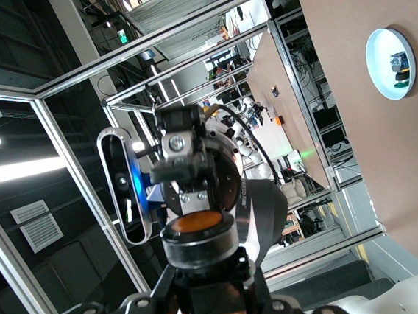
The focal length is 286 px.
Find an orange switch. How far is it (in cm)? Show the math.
Position in the image: (198, 225)
Edge pixels: (172, 227), (222, 215)
Size in the image = sqrt((222 - 172)^2 + (227 - 215)^2) = 51 px
Real size: about 2.5 cm
Depth = focal length * real size / size in the image = 286 * 2.5 / 51 = 14.0 cm
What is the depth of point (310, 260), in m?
1.39
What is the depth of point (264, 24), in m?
1.79
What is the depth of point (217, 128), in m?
0.29
